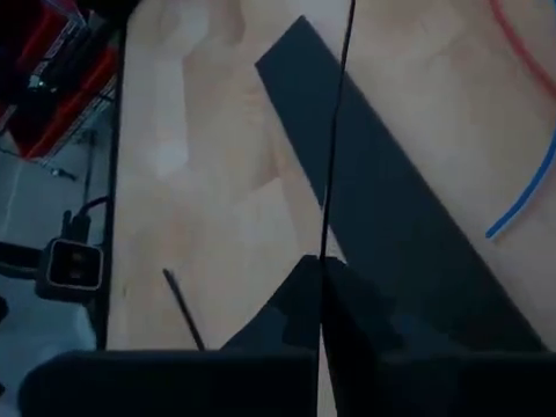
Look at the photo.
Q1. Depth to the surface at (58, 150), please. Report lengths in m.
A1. 2.960 m

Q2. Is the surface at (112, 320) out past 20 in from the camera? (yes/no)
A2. No

